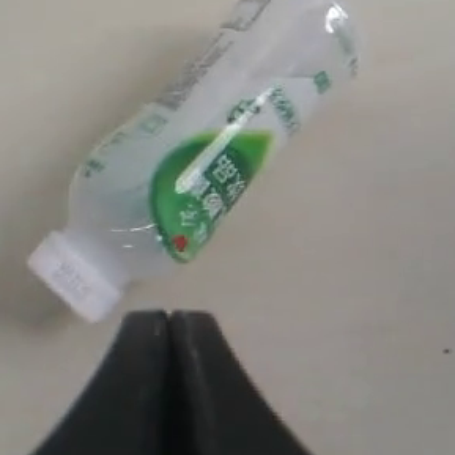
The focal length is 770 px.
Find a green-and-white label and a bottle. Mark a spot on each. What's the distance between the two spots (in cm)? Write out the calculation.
Green-and-white label: pixel (211, 178), depth: about 31.8 cm
Bottle: pixel (298, 55), depth: about 33.0 cm
Offset in the image plane: about 6.4 cm
Depth offset = 33.0 - 31.8 = 1.2 cm
Straight-line distance = sqrt(offset in the image plane^2 + depth offset^2) = sqrt(6.4^2 + 1.2^2) = 6.5 cm
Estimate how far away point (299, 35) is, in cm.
33.0
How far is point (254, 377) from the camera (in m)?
0.335
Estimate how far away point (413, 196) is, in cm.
35.8
